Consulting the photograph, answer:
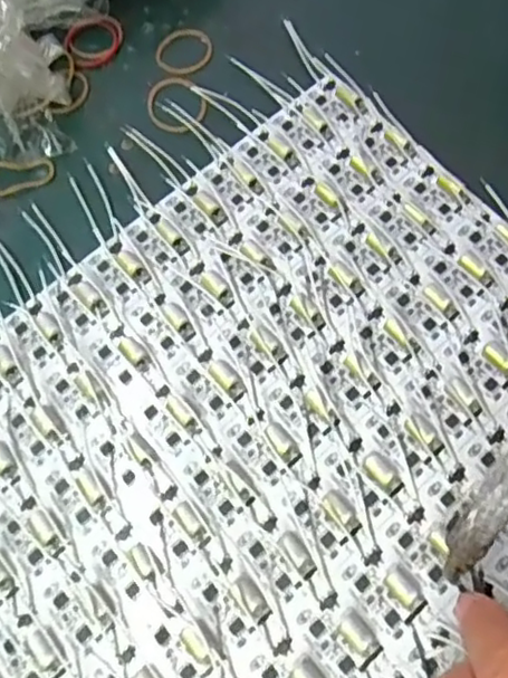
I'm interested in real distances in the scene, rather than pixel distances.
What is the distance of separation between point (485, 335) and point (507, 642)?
0.120 metres

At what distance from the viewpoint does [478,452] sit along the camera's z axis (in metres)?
0.274

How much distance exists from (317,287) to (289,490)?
0.086 m

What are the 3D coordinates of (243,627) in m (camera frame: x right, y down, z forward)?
(-0.003, 0.104, 0.267)

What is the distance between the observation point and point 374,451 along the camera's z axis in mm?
279

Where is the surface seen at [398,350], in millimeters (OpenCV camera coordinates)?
(61, 4, 290)

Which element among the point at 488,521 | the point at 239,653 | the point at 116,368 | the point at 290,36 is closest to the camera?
the point at 488,521

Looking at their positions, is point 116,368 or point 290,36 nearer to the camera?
point 116,368

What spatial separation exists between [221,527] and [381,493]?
0.063 meters

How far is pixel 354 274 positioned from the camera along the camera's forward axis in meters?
0.302

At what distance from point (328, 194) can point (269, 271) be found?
4.6 cm

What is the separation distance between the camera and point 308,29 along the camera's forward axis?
0.340m

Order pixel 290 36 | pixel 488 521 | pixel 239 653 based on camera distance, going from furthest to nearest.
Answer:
1. pixel 290 36
2. pixel 239 653
3. pixel 488 521

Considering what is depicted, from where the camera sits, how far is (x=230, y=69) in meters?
0.342

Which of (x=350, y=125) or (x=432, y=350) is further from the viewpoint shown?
(x=350, y=125)

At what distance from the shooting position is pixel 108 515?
0.286 meters

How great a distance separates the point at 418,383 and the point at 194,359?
95 millimetres

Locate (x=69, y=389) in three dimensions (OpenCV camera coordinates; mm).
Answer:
(-78, 20, 304)

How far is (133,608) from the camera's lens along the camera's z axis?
27.4cm

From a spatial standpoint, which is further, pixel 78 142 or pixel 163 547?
pixel 78 142

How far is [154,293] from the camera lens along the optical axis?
1.024ft

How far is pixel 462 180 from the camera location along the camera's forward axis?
12.07 inches

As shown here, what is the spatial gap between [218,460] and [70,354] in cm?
8.1
